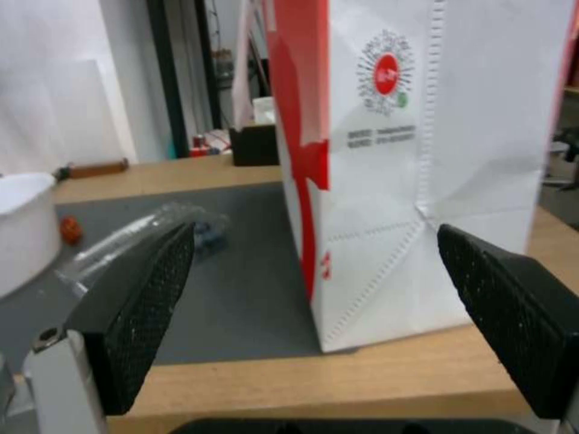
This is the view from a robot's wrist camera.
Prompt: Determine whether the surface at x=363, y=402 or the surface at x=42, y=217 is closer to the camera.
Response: surface at x=363, y=402

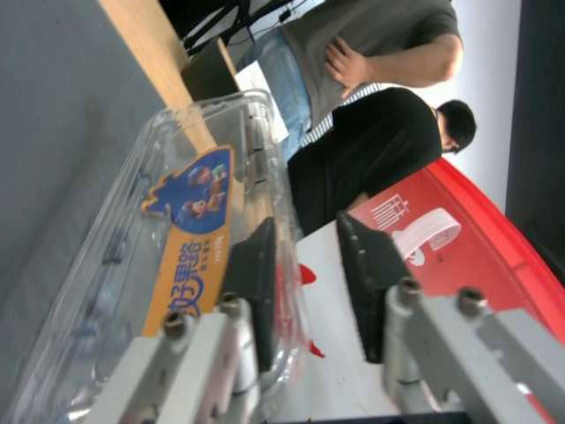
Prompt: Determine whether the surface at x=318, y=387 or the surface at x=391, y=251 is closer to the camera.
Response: surface at x=391, y=251

